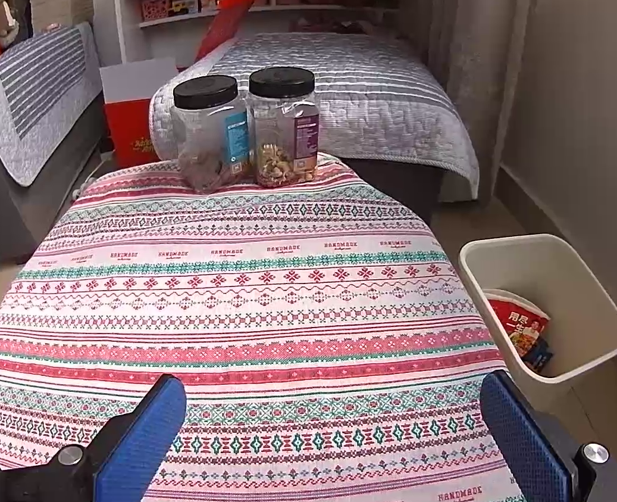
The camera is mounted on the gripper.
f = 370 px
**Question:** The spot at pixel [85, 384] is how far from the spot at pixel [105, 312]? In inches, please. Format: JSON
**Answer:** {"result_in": 3.7}

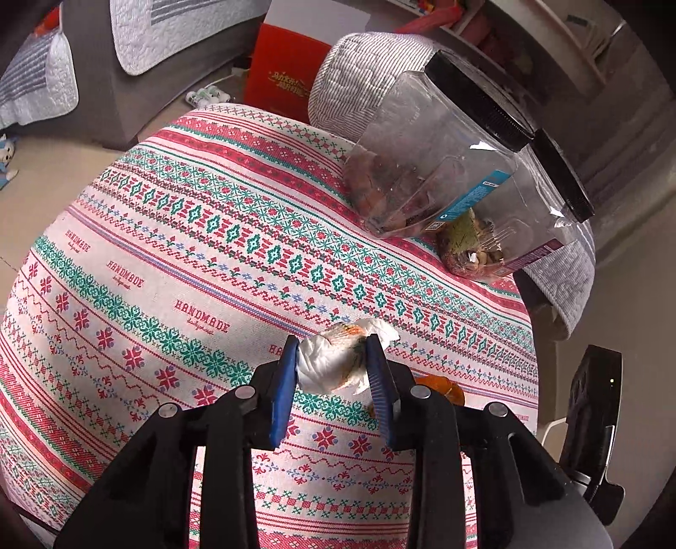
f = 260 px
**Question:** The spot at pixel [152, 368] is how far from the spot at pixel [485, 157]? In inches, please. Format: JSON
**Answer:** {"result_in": 9.9}

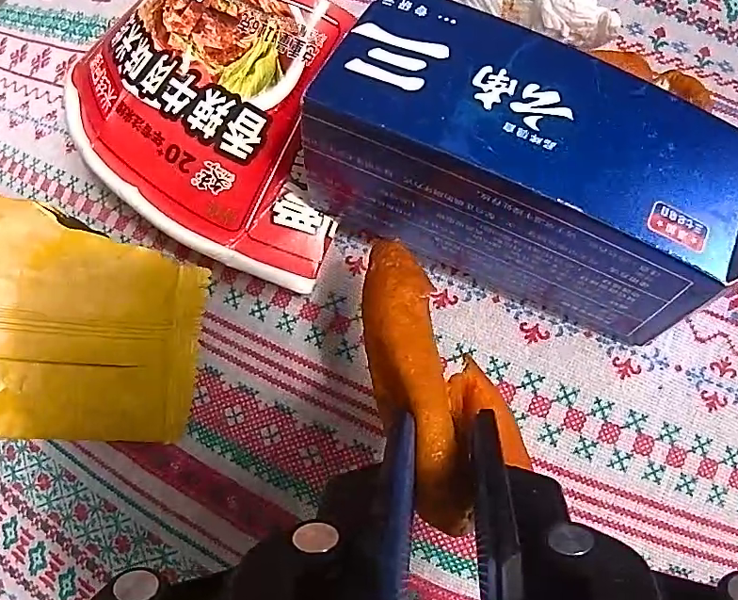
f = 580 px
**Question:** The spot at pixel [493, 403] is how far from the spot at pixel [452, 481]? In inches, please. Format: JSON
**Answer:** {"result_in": 0.9}

